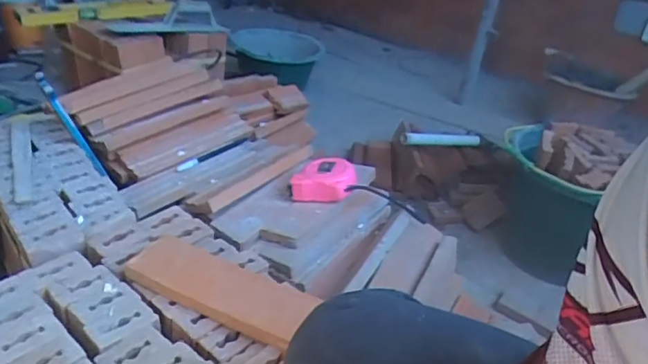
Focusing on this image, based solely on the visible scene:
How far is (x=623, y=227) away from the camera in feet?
0.799

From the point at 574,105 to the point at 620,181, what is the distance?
127.7 centimetres

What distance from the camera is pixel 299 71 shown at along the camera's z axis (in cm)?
141.6

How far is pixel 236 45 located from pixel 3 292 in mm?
1008

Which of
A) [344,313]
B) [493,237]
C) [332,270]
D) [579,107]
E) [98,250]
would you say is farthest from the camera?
[579,107]

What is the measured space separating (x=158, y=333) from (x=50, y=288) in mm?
133

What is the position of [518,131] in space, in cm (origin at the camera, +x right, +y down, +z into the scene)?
(38.6, -9.9, 107.2)

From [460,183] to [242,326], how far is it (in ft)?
2.456

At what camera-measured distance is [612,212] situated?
0.256 meters

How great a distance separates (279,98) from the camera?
119.2 cm

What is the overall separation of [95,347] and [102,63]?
0.901 m

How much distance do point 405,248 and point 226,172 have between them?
31.1cm

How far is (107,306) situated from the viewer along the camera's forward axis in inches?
21.85

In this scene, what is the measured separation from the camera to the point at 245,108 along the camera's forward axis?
109.6cm

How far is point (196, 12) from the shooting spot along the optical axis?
1286 millimetres

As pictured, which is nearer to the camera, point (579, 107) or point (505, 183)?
point (505, 183)

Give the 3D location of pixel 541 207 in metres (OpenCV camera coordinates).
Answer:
(0.454, 0.054, 1.133)

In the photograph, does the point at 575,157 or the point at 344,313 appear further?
the point at 575,157

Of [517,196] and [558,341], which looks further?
[517,196]

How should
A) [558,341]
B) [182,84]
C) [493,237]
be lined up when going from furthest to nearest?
[493,237] → [182,84] → [558,341]

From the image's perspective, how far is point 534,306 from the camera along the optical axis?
3.066 ft

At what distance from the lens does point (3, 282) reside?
56.5cm

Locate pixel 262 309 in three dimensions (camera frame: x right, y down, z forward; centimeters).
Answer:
(-6.2, 12.9, 54.5)
